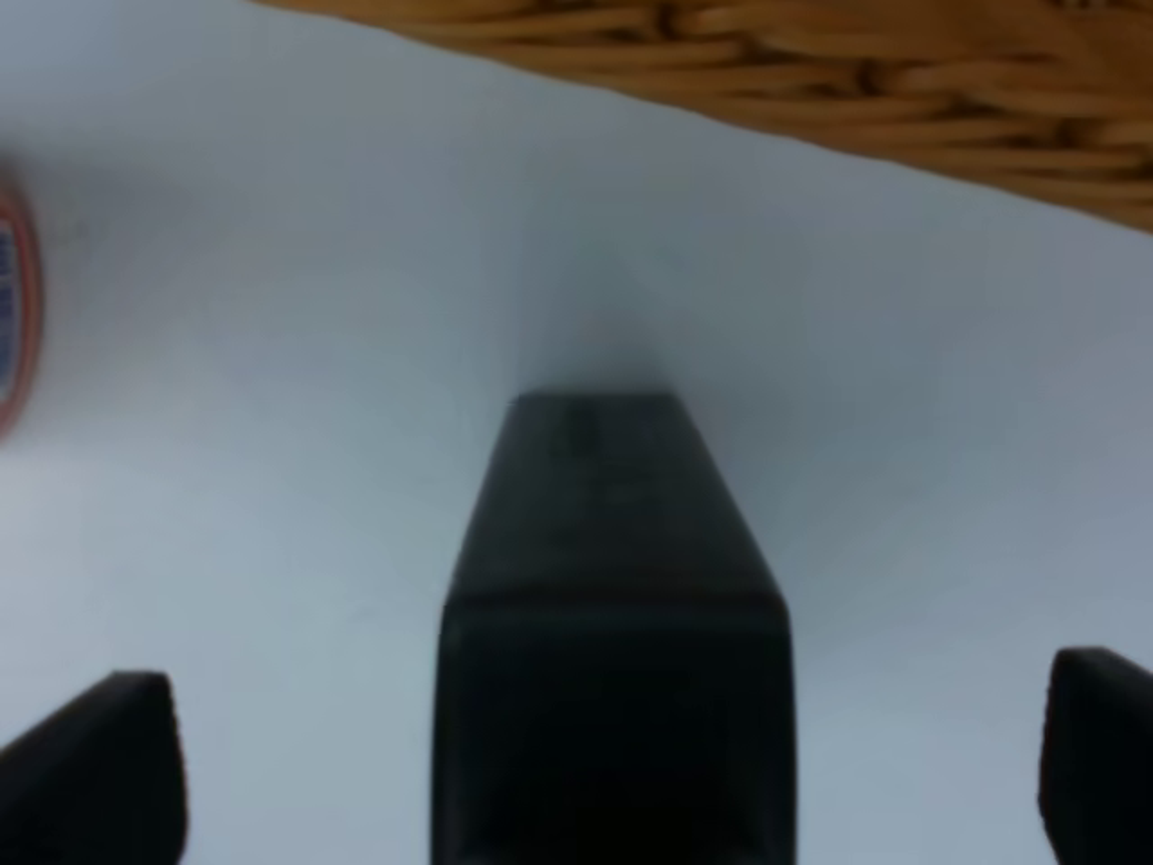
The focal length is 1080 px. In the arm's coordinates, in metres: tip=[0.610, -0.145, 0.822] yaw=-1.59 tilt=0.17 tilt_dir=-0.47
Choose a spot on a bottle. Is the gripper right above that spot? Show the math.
Bottle: at (604, 595)
Spot straight below the gripper: (619, 720)
Error right in the image ~ -0.003 m
Error up in the image ~ 0.020 m
Image right, in the arm's axes = (cos(yaw), sin(yaw)) = (cos(-1.59), sin(-1.59)) = (-0.019, -1.000)
Image up, in the arm's axes = (-sin(yaw), cos(yaw)) = (1.000, -0.019)
Move = error right * image right + error up * image up = -0.003 * (-0.019, -1.000) + 0.020 * (1.000, -0.019) = (0.020, 0.003) m
Target = tip + move = (0.610, -0.145) + (0.020, 0.003) = (0.630, -0.142) m
Distance to move = sqrt(0.020**2 + 0.003**2) = 0.02022 m
Lined up (within 0.02 m)? 0.02022 >= 0.02, so no
